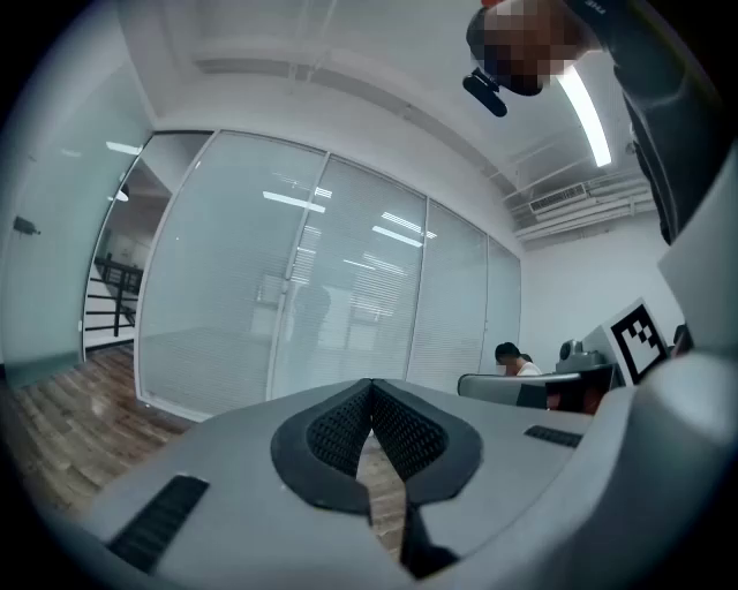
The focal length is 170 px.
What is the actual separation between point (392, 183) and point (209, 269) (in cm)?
179.0

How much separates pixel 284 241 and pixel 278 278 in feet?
0.93

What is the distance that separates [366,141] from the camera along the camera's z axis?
1525 mm

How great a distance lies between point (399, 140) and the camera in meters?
1.71

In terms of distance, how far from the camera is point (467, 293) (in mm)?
1898

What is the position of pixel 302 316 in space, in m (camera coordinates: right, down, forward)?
(-0.500, 0.161, 1.218)

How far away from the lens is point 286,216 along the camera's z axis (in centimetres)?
120.1

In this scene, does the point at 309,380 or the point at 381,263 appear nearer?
the point at 309,380

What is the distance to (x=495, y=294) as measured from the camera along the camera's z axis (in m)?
2.15

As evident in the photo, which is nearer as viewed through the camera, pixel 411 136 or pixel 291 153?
pixel 291 153

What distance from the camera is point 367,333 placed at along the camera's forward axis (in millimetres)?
1400

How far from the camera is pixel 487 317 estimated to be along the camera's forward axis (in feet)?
6.69

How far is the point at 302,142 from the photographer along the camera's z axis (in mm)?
1253

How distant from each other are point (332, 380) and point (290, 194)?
5.038 ft

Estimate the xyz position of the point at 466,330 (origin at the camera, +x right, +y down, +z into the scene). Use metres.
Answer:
(1.110, 0.417, 1.857)

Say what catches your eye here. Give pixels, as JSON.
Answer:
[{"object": "desk", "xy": [498, 387]}]

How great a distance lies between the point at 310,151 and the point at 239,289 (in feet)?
4.48
